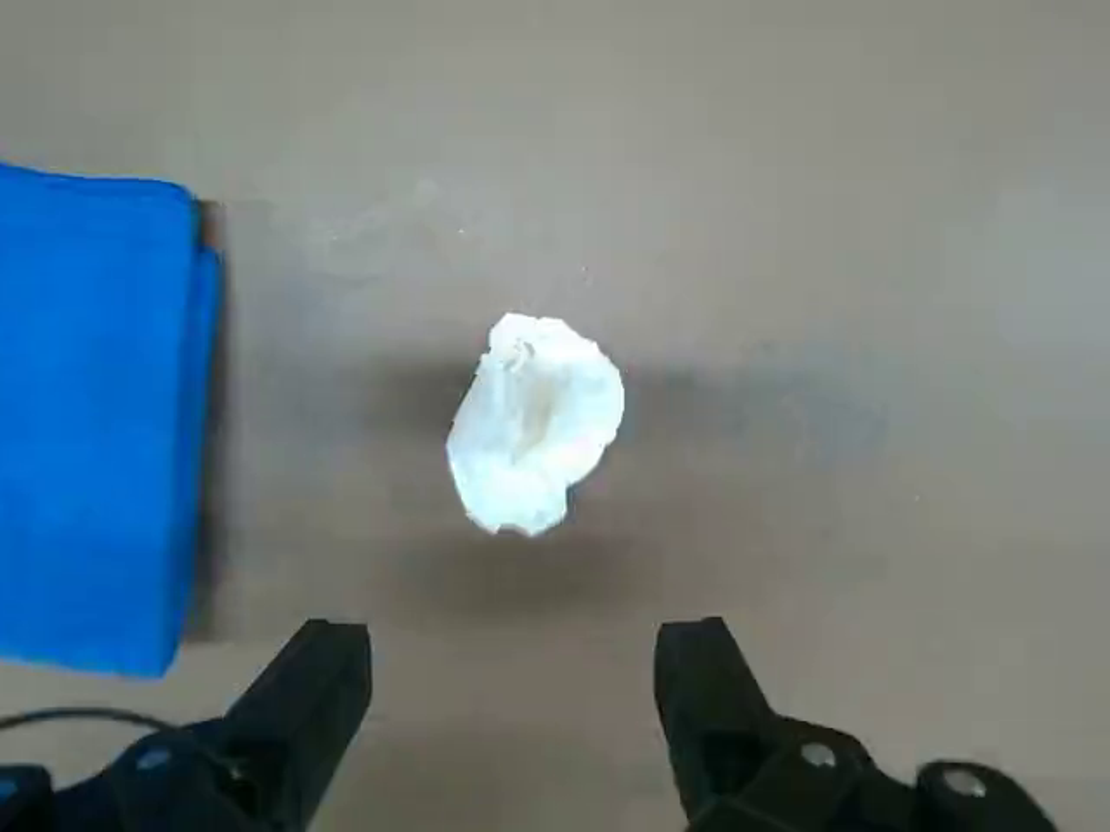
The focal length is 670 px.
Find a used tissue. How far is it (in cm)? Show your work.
Pixel: (533, 423)
Edge pixels: (492, 531), (574, 332)
Apparent size = √((574 − 492)² + (531 − 332)²) = 215 px
Actual size ≈ 8.3 cm
Depth = focal length × actual size ÷ apparent size = 670 × 8.3 ÷ 215 = 25.9 cm
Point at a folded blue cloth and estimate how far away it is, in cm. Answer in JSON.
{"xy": [94, 416], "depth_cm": 23.9}
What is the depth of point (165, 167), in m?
0.26
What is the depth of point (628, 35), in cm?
26.1
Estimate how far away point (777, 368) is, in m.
0.29
